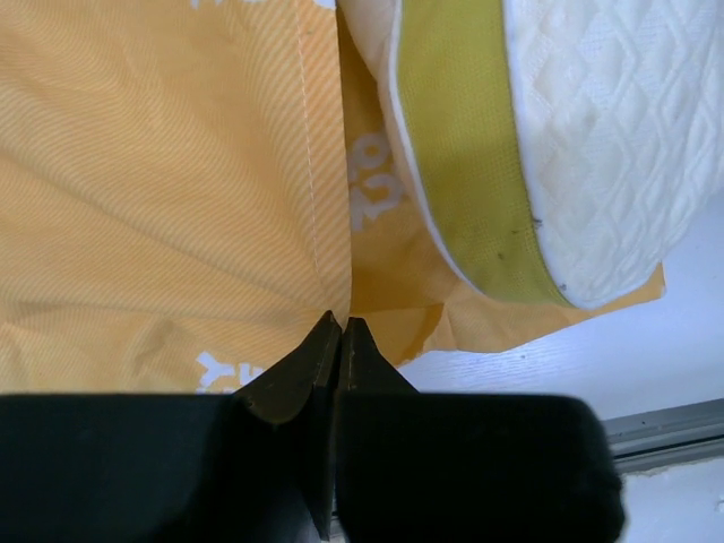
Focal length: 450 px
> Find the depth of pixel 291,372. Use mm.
93 mm
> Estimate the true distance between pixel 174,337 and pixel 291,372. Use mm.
202 mm
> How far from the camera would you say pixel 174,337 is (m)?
0.269 m
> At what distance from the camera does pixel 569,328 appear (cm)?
31.5 cm
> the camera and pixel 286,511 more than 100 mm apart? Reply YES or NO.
NO
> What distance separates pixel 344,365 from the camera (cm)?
10.0 cm
